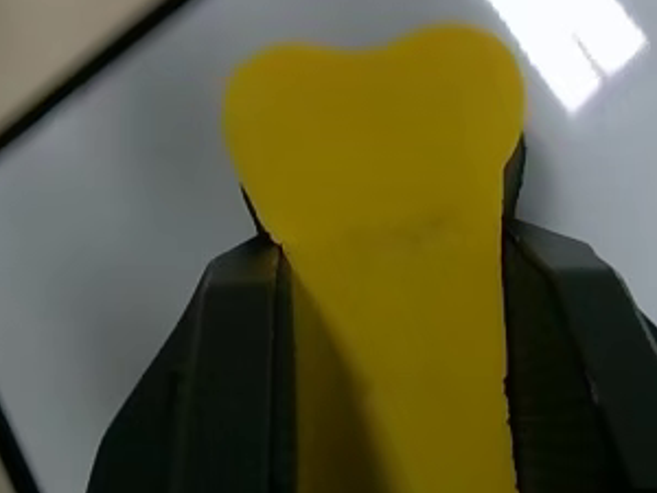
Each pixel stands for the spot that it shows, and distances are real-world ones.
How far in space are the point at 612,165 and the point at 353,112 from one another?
0.04 metres

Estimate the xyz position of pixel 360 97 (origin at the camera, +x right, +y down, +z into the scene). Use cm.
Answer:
(0.3, -1.6, 9.4)

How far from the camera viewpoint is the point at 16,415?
13.3cm

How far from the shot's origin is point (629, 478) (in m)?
0.06

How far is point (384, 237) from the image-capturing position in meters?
0.09

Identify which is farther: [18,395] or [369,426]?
[18,395]

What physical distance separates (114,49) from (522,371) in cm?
8.0

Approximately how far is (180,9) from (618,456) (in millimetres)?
91

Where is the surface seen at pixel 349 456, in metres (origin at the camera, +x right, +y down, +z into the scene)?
(0.002, 0.021, 0.090)

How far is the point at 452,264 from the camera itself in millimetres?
91

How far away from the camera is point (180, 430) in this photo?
0.221 ft

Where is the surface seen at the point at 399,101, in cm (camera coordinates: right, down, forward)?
(0.8, -1.6, 9.3)

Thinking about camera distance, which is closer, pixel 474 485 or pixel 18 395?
pixel 474 485

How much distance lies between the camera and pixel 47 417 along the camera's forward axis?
0.13m

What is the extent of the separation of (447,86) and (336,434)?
0.04 m

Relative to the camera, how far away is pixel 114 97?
0.13 meters

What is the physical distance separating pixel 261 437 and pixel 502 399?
0.104 ft

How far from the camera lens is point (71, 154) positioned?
0.13 metres

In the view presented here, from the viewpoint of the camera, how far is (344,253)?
3.62 inches

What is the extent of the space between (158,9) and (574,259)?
0.07 m

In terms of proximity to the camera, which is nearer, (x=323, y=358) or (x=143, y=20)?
(x=323, y=358)
